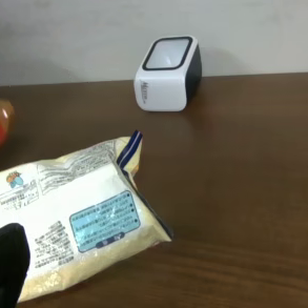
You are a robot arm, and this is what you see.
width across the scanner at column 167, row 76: 11.6 centimeters
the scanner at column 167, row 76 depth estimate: 53.9 centimeters
